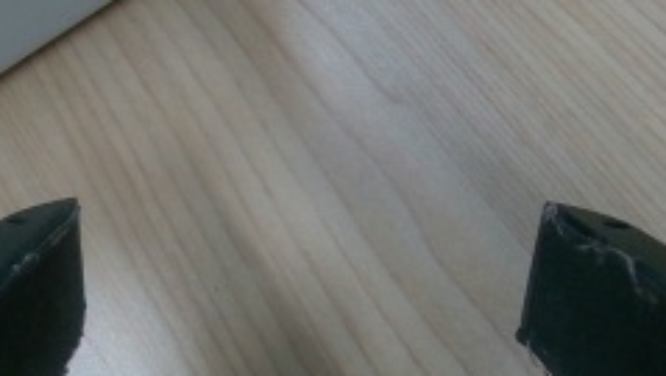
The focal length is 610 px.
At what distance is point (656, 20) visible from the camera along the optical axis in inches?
7.18

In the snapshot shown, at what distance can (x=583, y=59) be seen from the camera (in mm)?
177

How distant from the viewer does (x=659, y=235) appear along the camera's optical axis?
0.163m

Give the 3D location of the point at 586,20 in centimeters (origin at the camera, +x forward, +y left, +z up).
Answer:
(18.1, -6.9, 4.6)

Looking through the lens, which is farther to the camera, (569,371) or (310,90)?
(310,90)

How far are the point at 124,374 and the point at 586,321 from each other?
4.15 inches

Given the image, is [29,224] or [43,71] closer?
[29,224]

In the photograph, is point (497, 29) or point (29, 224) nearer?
point (29, 224)

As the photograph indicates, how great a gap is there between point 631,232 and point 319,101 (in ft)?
0.316

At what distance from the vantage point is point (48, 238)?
0.079 m

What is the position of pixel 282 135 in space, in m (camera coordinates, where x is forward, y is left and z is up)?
(0.165, 0.014, 0.014)

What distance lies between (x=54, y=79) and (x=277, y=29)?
6.6 cm

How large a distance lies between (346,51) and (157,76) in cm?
5.4

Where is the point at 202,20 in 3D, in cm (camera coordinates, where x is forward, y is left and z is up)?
(17.5, 3.9, 4.9)

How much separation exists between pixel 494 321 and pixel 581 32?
0.085 m

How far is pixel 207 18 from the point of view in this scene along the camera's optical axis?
0.176 m

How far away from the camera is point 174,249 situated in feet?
0.504

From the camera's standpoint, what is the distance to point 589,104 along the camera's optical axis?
173mm

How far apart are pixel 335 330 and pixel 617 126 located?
0.092 metres

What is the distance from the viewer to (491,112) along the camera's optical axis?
171mm

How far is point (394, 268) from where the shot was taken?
0.156 metres
